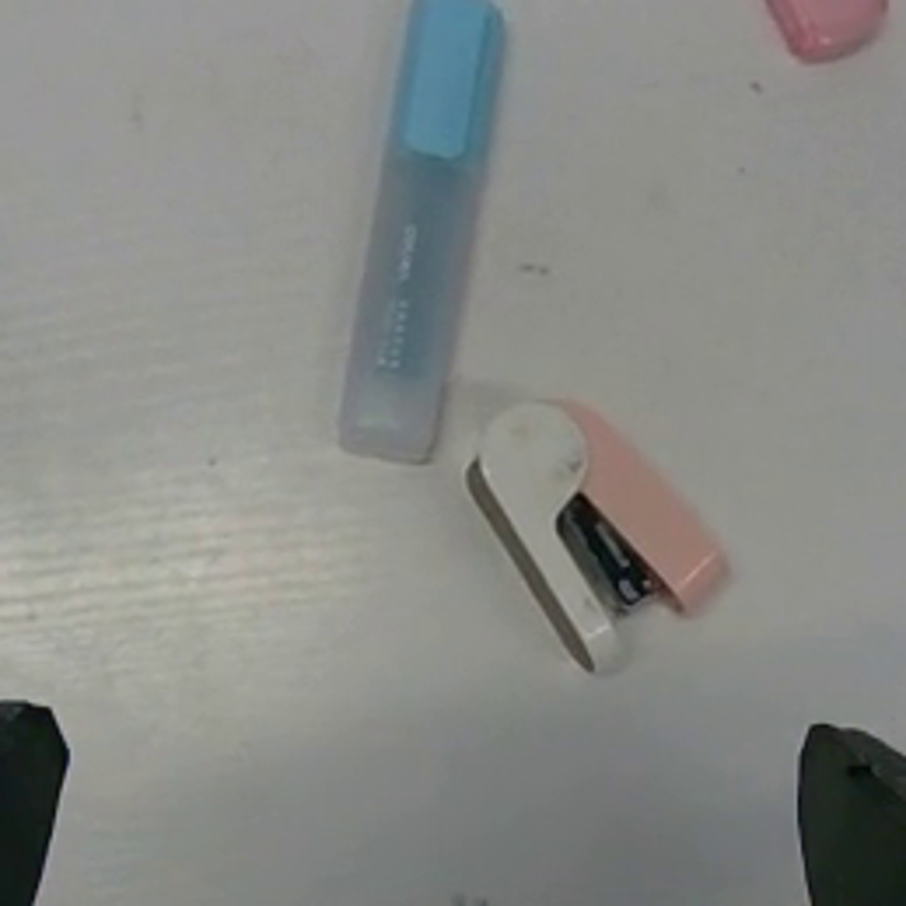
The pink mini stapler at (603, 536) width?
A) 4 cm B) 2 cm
A)
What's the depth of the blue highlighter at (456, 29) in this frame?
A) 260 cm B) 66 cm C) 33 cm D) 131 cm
C)
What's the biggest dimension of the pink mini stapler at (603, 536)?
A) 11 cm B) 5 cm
B)
